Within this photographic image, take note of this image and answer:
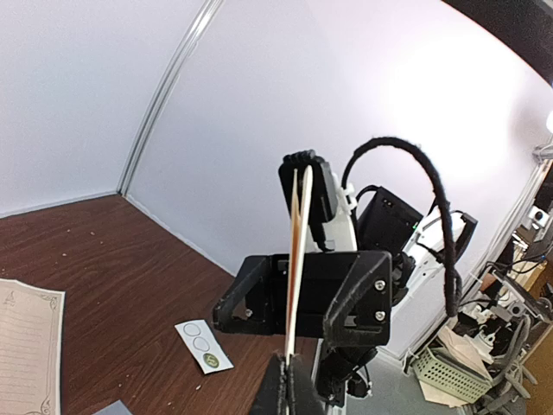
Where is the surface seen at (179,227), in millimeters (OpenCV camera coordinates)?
(-310, 34, 823)

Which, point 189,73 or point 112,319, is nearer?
point 112,319

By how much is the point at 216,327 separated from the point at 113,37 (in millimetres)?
659

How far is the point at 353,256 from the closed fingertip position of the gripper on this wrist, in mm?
119

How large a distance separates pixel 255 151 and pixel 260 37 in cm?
32.0

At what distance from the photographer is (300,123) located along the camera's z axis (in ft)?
2.312

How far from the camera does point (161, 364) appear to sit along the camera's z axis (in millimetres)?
392

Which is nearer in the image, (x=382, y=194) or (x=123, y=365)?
(x=382, y=194)

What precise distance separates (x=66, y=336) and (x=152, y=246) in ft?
1.152

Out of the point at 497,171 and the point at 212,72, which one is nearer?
the point at 497,171

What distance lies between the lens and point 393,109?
0.650 metres

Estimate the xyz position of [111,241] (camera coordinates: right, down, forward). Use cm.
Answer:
(-39.2, 5.7, 57.9)

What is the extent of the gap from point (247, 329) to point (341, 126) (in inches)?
23.55

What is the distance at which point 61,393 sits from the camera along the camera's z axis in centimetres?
24.7

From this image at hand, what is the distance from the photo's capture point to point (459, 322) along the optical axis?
1.084 m

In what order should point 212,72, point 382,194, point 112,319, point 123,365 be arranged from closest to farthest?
point 382,194, point 123,365, point 112,319, point 212,72

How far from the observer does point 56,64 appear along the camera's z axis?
1.306ft

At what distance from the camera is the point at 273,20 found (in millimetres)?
670

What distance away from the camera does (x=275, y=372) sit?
7.9 cm

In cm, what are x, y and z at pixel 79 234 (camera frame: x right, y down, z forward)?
(-45.1, 4.0, 53.1)

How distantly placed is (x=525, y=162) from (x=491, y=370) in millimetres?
1637

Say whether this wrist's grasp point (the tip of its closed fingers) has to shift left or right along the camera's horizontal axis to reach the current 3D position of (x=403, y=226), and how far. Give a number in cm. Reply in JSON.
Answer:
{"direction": "right", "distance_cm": 11.5}

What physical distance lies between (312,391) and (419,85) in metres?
0.747

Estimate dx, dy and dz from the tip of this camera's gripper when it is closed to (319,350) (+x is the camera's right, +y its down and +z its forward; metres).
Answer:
(0.081, 0.262, 0.540)

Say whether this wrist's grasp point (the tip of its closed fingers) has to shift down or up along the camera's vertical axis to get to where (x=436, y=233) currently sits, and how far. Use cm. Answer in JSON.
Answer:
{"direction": "up", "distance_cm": 2.6}

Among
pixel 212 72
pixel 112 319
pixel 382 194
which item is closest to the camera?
pixel 382 194

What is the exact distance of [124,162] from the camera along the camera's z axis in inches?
31.11
